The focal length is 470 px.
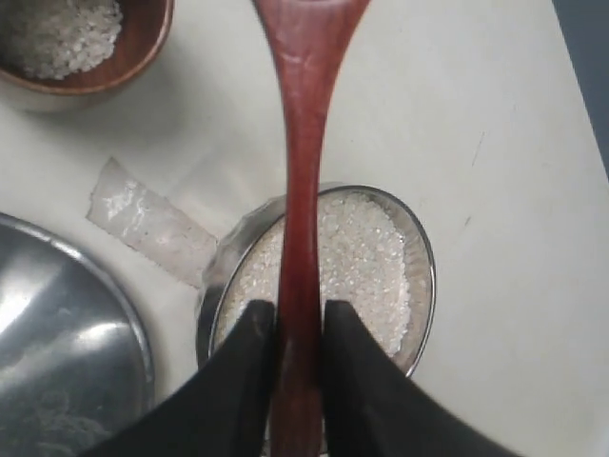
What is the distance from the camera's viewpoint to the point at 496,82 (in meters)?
0.367

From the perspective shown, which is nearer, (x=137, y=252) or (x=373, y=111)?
(x=137, y=252)

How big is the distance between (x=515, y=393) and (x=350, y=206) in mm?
348

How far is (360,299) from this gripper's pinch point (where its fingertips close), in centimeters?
14.3

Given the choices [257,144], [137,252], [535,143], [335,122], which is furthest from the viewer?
[535,143]

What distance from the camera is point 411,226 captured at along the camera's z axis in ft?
0.832

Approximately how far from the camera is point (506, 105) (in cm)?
37.9

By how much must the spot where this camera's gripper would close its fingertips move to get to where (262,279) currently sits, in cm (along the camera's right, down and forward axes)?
(-1.8, -0.1, 8.8)

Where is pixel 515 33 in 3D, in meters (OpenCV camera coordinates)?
(0.165, -0.137, 0.369)

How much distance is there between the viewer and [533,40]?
15.08 inches

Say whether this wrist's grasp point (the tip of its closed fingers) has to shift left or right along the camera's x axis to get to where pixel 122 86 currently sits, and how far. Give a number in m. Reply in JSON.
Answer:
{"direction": "left", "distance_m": 0.058}

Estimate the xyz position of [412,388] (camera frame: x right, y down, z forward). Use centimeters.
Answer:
(1.8, 3.0, 7.8)

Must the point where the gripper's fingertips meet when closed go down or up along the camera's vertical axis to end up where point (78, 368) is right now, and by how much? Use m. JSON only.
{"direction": "down", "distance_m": 0.045}

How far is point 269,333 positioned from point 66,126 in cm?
16.2

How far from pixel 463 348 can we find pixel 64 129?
0.350 meters

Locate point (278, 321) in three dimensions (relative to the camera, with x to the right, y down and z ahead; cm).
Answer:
(-0.6, 2.5, 10.5)

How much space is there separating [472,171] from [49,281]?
0.300 m

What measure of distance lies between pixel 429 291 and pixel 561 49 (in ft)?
0.900

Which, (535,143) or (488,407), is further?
(488,407)

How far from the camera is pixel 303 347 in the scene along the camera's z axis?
0.340ft

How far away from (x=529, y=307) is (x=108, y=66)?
423 millimetres

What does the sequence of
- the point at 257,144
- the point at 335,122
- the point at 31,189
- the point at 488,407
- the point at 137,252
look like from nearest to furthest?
the point at 31,189
the point at 137,252
the point at 257,144
the point at 335,122
the point at 488,407

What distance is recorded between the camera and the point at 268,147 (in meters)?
0.268

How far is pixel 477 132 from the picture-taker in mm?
365

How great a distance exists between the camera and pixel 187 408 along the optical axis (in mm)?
71

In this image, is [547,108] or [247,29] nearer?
[247,29]

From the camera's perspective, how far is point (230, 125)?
0.830 feet
